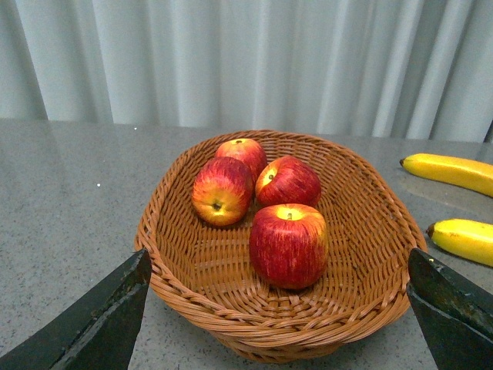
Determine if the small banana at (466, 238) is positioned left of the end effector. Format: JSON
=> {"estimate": false}
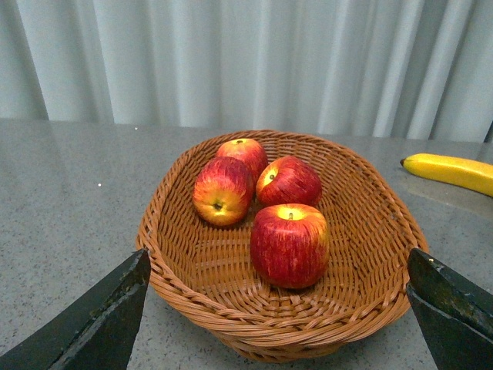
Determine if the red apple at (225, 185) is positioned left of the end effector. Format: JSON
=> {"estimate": true}
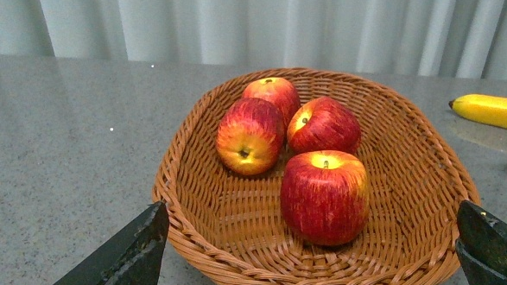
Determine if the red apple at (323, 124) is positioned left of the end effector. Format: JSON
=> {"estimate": false}
